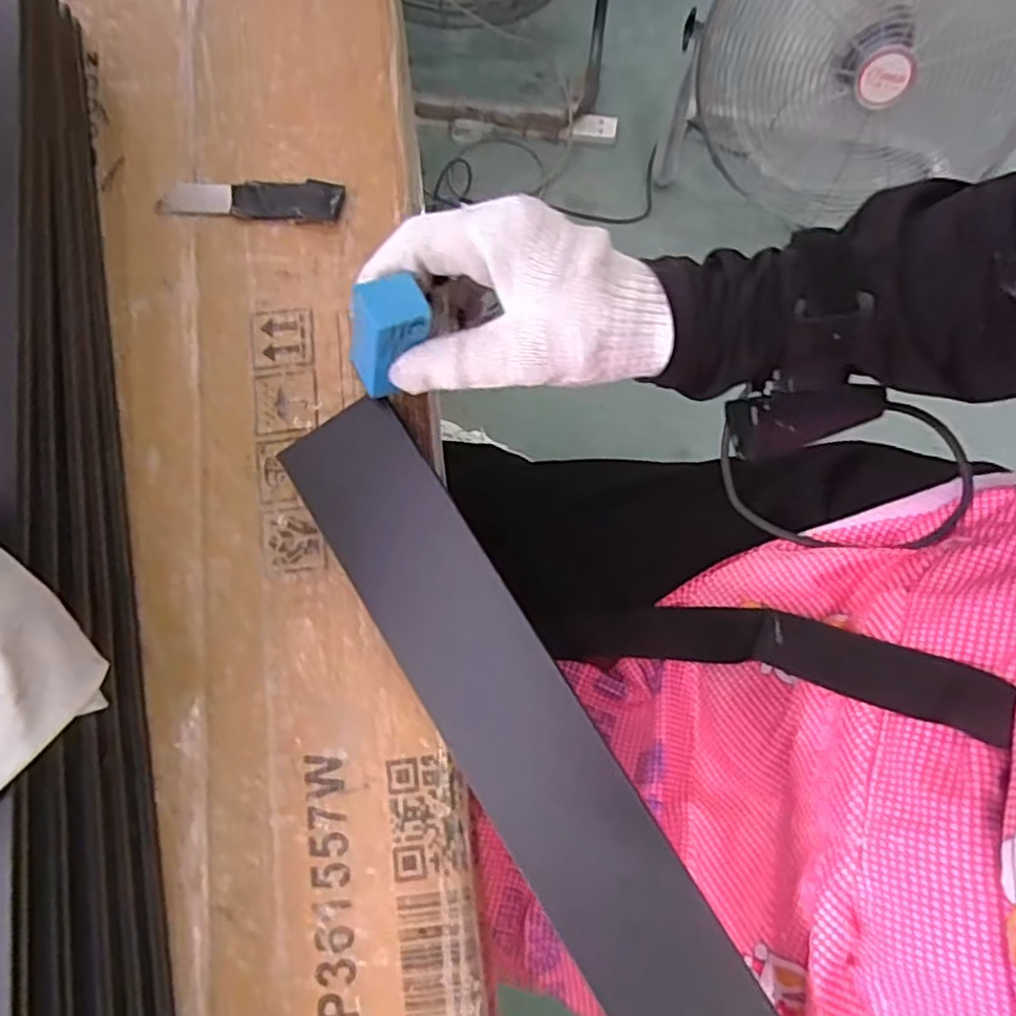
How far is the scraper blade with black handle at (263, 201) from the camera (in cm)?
38.8
